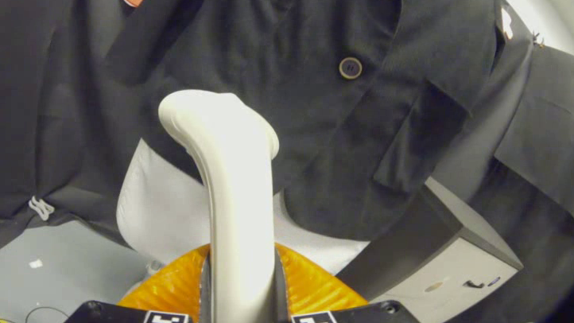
Tell me the distance from the viewpoint to point 181,273. (in cm) Say it as you would aloud.
ten centimetres
From the camera, how far is point 34,183? (in cm) Say it as you would aloud.
sixty-one centimetres
what depth is point 199,289 at
(in cm) Say it as you would aloud.
nine centimetres
Assess if point 71,188 is at a larger distance from the camera than point 380,178.
yes
Would you say point 370,263 or point 417,189 is farther from the camera?
point 370,263
Based on this photo, what's the distance between point 181,273 and point 71,188? (in cm) Say it as you would aloud.
one hundred three centimetres
How far are point 417,189 and point 370,263 from each other? (in cm) Say it as you would aloud.
fourteen centimetres
